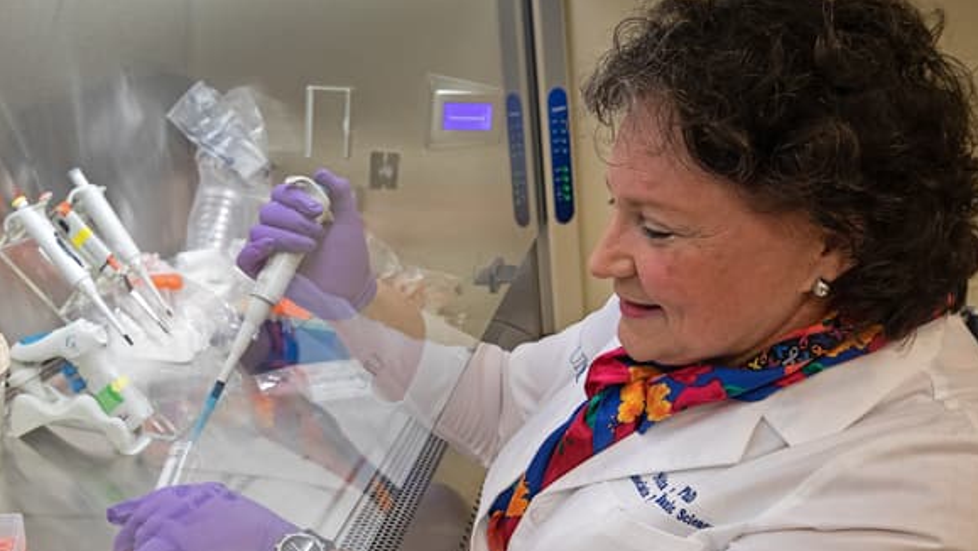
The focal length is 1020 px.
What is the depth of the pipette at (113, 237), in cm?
149.3
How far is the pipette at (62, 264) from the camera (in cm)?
139.6
